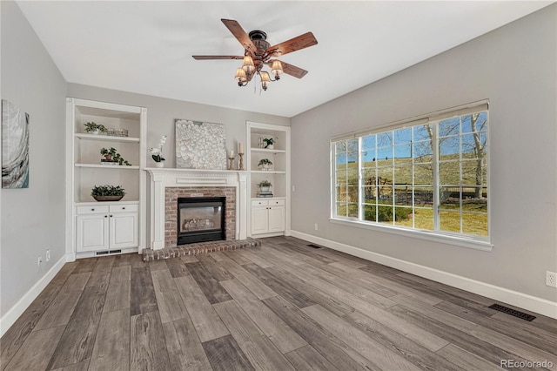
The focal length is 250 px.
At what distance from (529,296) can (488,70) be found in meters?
2.30

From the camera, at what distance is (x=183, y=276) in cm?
333

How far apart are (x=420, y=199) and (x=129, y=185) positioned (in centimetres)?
494

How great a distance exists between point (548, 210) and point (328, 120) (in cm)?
334

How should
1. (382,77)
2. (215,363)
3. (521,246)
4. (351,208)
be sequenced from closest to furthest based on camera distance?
(215,363), (521,246), (382,77), (351,208)

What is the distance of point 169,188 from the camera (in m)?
4.61

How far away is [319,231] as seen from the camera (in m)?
5.08

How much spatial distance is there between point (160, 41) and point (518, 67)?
12.3 feet

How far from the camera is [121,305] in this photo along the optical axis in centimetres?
253

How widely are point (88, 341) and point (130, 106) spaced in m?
3.76

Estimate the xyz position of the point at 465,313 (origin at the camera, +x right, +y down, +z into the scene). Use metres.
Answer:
(1.74, 1.19, 2.34)

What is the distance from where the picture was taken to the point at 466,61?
286 cm

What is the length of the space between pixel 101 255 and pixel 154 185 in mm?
1431

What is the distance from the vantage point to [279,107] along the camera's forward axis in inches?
208

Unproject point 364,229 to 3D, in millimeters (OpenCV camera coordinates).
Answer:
(1404, 720, 4113)

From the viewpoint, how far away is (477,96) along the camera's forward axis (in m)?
2.78

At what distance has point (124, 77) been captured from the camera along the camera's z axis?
3795 mm

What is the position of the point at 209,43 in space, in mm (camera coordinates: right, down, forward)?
(-804, -1644, 2920)

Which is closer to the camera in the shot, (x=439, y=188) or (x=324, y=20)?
(x=324, y=20)

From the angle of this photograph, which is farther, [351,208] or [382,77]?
[351,208]

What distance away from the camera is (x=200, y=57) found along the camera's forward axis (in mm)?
2609

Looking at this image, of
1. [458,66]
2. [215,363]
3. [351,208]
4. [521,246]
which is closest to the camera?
[215,363]

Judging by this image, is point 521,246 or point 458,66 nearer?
point 521,246
